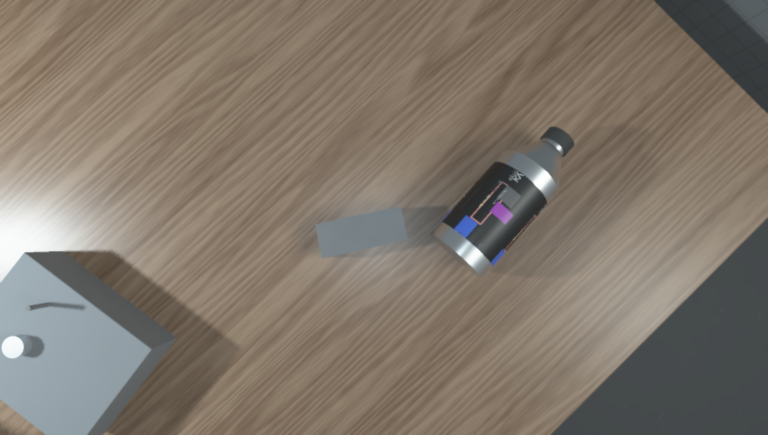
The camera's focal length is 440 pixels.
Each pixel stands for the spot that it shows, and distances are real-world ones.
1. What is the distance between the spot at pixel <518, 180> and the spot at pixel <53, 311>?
~18 inches.
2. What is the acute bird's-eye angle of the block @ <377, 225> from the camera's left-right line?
~12 degrees.
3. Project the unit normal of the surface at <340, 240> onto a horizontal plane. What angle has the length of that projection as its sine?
~0 degrees.
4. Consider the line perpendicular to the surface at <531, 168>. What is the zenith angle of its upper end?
~11 degrees.
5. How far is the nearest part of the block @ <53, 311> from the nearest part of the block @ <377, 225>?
~7 inches.
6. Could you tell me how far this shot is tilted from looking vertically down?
~3 degrees.
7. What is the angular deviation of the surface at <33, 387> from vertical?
~90 degrees.
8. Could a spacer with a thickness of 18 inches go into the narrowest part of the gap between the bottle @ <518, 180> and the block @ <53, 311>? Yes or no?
No.
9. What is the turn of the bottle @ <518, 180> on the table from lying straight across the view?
~48 degrees.
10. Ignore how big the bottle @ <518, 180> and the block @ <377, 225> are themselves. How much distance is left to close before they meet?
~1 inch.
